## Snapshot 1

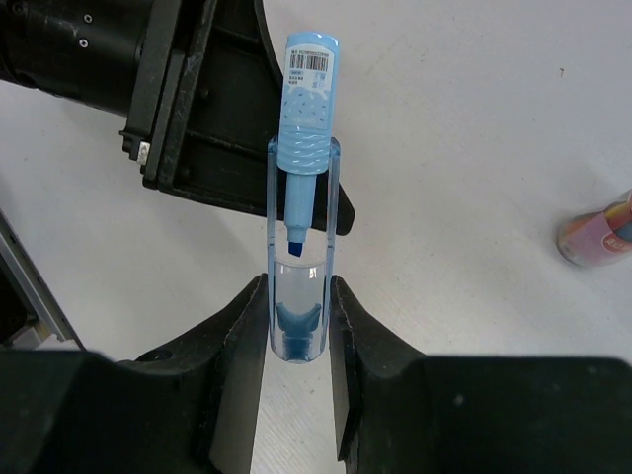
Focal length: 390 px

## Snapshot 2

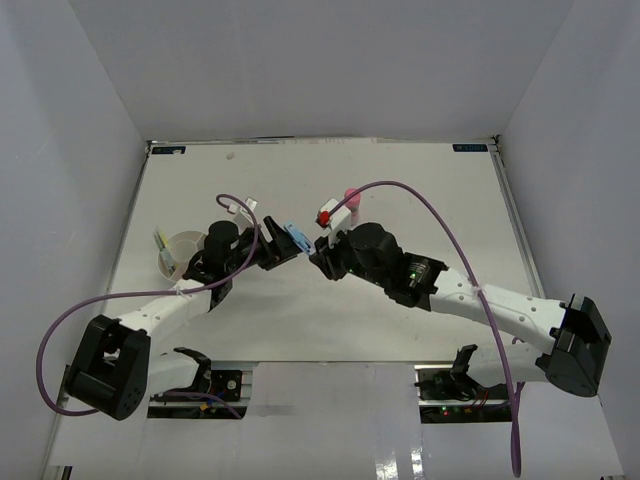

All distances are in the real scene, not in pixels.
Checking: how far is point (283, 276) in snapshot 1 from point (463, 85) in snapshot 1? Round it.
35 cm

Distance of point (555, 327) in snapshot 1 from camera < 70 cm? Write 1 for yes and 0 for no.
1

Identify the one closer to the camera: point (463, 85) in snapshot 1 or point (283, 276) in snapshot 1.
point (283, 276) in snapshot 1

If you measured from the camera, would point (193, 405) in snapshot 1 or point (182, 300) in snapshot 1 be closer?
point (193, 405) in snapshot 1

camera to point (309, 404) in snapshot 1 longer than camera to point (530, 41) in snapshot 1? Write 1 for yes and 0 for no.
0

